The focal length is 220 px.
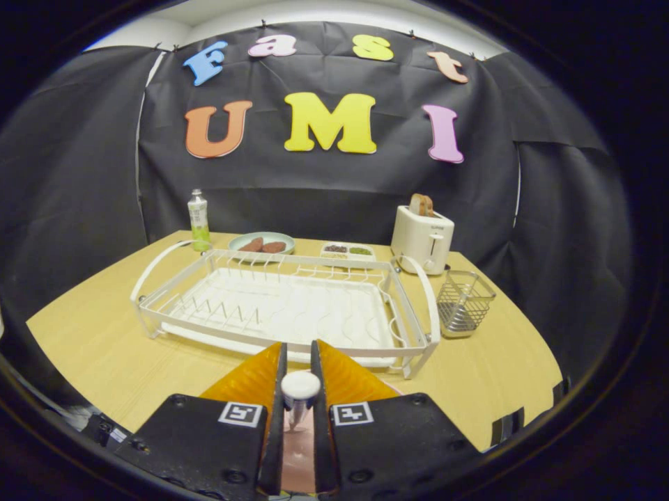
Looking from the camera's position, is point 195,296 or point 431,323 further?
point 195,296

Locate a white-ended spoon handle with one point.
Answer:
(300,387)

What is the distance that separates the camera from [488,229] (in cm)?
85.2

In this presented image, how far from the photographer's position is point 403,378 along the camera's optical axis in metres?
0.24

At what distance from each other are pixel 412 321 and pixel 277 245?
49.7 centimetres

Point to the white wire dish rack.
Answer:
(280,306)

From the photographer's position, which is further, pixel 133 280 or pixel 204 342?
pixel 133 280

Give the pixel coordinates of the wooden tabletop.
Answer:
(106, 348)

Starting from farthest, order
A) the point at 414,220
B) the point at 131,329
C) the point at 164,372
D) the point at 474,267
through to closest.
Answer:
the point at 474,267 → the point at 414,220 → the point at 131,329 → the point at 164,372

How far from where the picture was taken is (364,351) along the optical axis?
22.4 cm

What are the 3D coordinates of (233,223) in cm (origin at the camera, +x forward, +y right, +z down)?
(83.0, -39.9, -13.0)

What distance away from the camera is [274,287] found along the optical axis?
0.43 meters

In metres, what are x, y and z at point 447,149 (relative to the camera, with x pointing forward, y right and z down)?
(0.745, 0.480, -0.469)

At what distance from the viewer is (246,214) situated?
32.38 inches

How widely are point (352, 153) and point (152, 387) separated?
0.92 m

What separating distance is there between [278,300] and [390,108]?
2.906ft

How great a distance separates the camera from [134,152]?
611mm

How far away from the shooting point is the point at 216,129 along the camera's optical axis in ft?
2.29

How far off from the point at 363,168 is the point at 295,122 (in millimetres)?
334

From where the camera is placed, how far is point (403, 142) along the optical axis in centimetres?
74.7

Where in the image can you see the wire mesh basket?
(465, 303)
